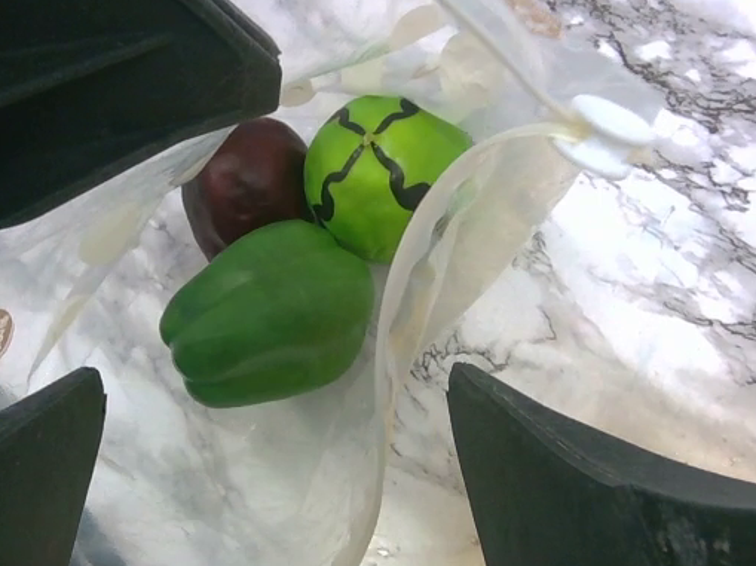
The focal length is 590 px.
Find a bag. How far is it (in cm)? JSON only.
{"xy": [229, 519], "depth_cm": 31.9}
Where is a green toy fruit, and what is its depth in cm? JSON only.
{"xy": [378, 155], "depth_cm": 24.5}
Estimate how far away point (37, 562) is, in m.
0.111
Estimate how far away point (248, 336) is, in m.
0.246
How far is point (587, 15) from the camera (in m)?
0.314
